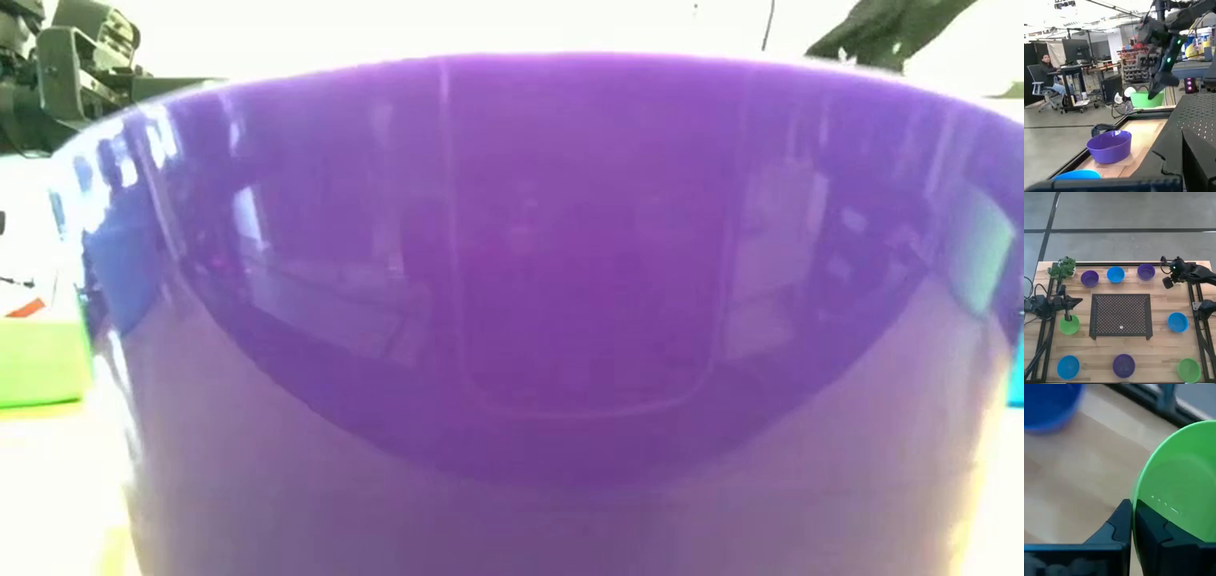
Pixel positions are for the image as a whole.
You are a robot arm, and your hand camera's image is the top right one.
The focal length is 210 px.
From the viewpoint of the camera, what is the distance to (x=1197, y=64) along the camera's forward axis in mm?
999

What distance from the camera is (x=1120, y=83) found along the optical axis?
148.47 inches

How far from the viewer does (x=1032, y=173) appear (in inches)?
88.64

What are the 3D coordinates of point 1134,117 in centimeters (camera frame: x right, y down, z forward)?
(5.2, 7.4, 71.1)

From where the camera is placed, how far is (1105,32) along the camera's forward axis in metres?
4.699

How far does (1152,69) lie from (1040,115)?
3.872m

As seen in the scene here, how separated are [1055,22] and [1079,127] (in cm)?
257.9

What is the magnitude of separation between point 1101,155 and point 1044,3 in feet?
15.637

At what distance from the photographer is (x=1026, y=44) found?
4.380m

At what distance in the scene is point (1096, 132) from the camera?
0.636 meters

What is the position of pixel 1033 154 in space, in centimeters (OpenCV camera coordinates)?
(-97.7, 68.4, 266.1)

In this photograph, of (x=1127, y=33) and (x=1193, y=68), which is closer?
(x=1193, y=68)

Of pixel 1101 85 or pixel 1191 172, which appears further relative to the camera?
pixel 1101 85

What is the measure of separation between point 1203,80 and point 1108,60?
151.45 inches

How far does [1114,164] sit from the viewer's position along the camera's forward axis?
444 millimetres

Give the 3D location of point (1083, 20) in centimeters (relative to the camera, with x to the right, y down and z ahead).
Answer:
(-72.5, -155.7, 457.9)

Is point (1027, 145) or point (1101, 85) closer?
point (1027, 145)

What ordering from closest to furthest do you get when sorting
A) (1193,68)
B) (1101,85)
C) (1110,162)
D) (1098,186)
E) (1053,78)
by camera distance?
(1098,186) → (1110,162) → (1193,68) → (1101,85) → (1053,78)

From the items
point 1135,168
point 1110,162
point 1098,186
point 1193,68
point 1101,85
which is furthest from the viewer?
point 1101,85

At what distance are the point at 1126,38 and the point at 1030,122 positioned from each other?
2.442 m

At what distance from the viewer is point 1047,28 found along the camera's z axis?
4729mm

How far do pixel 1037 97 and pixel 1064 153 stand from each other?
2.313 meters

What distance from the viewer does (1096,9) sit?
4441 mm
